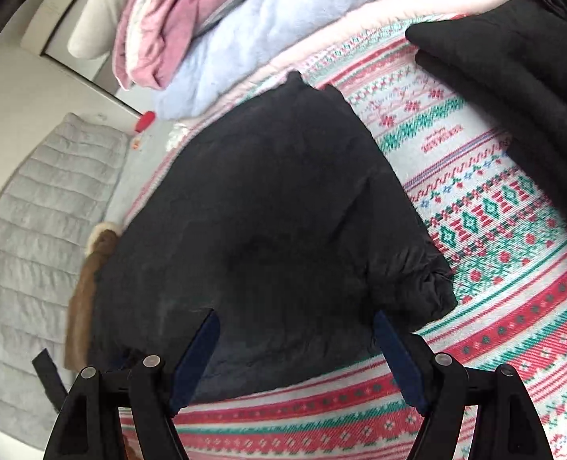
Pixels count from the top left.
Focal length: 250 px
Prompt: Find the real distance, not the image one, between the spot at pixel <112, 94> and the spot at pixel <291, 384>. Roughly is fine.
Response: about 2.39 m

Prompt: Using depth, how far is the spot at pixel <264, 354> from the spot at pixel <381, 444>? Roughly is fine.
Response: about 0.10 m

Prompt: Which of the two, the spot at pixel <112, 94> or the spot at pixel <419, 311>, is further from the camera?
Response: the spot at pixel <112, 94>

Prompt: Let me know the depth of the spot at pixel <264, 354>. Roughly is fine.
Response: about 0.15 m

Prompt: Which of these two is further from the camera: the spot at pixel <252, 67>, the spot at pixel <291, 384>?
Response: the spot at pixel <252, 67>

